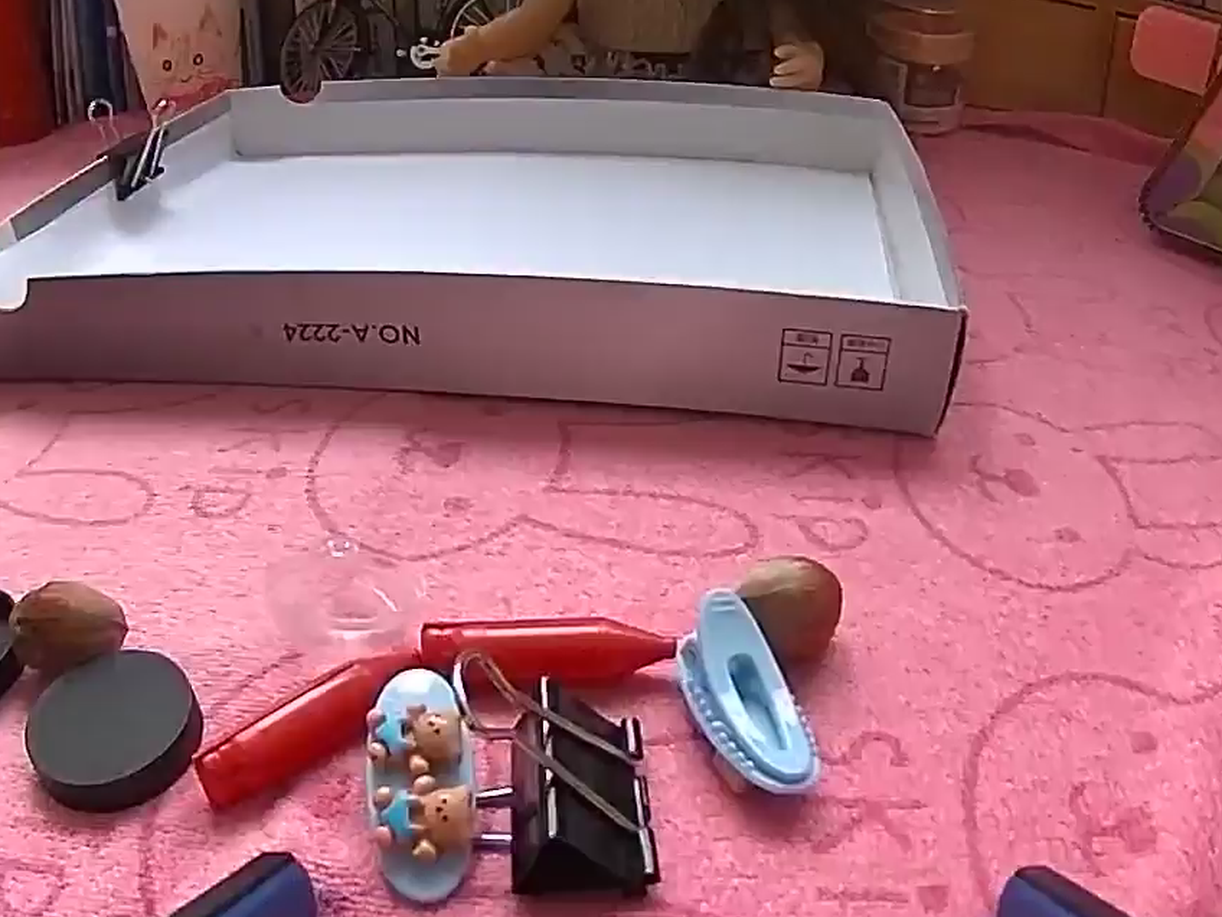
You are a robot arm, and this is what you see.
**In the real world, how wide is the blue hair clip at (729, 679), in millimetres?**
18 mm

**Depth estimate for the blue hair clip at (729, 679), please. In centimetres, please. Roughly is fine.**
19 cm

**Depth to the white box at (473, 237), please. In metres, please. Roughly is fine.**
0.36 m

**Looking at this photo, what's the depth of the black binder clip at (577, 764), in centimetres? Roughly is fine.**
17 cm

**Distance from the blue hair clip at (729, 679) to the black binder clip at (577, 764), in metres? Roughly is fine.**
0.03 m

